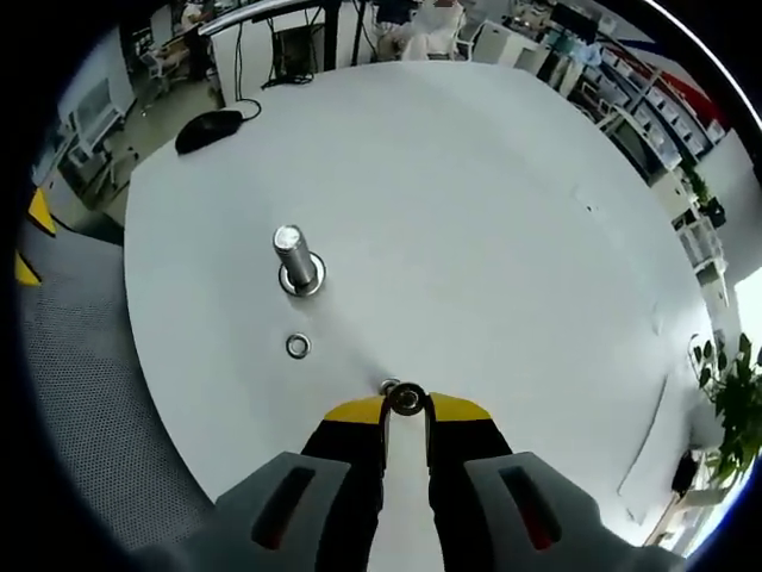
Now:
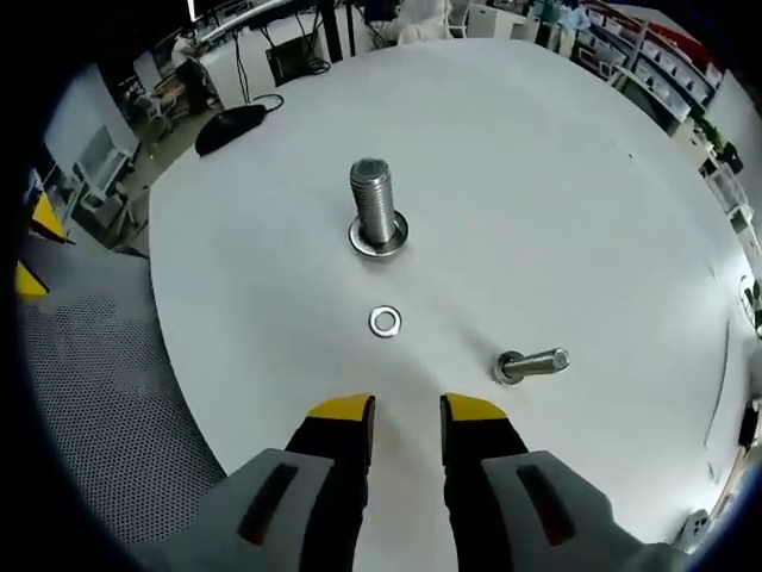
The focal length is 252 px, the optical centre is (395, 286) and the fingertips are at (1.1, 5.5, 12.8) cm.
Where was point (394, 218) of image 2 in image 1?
[317, 263]
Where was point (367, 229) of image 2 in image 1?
[290, 273]
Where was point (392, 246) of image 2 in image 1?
[310, 288]
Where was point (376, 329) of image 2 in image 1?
[292, 351]
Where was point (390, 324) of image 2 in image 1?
[302, 348]
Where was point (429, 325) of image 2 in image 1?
[332, 355]
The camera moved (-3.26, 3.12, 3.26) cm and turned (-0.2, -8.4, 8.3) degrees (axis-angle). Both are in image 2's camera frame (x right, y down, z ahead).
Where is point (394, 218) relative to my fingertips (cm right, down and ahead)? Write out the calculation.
Same point in image 1: (317, 263)
Lens distortion: small
Without the rotation = (317, 263) rotated by (0.2, 8.4, -8.3) degrees = (353, 271)
Parallax in y = 271 − 218 = 53 px
Pixels from centre = 271 − 286 = -15 px
Depth = (focal length × move down − pixels from centre × move ahead) / parallax = (252 × 3.12 − (-15) × 3.26) / 53 = (786.24 − (-48.9)) / 53 = 835.14 / 53 = 15.8 cm
Right of the camera = (x − centre x) × depth / focal length = (394 − 395) × 15.8 / 252 = -0.1 cm
Down from the camera = (y − centre y) × depth / focal length = (218 − 286) × 15.8 / 252 = -4.3 cm
Offset = (right, down, depth) − fingertips = (-0.1, -4.3, 15.8) − (1.1, 5.5, 12.8) = (-1.2, -9.8, 3.0) cm
Would the fingertips close on that exact spot? no
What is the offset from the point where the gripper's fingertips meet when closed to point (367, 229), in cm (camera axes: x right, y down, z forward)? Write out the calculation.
Same point in image 1: (290, 273)
Lens distortion: small
Without the rotation = (290, 273) rotated by (0.2, 8.4, -8.3) degrees = (330, 285)
Parallax in y = 285 − 229 = 56 px
Pixels from centre = 285 − 286 = -1 px
Depth = (focal length × move down − pixels from centre × move ahead) / parallax = (252 × 3.12 − (-1) × 3.26) / 56 = (786.24 − (-3.26)) / 56 = 789.5 / 56 = 14.1 cm
Right of the camera = (x − centre x) × depth / focal length = (367 − 395) × 14.1 / 252 = -1.6 cm
Down from the camera = (y − centre y) × depth / focal length = (229 − 286) × 14.1 / 252 = -3.2 cm
Offset = (right, down, depth) − fingertips = (-1.6, -3.2, 14.1) − (1.1, 5.5, 12.8) = (-2.7, -8.7, 1.3) cm
Would the fingertips close on that exact spot? no
